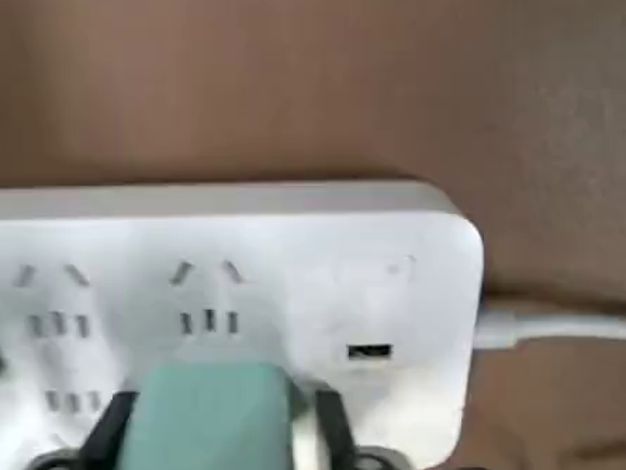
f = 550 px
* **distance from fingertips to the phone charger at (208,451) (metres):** 0.039
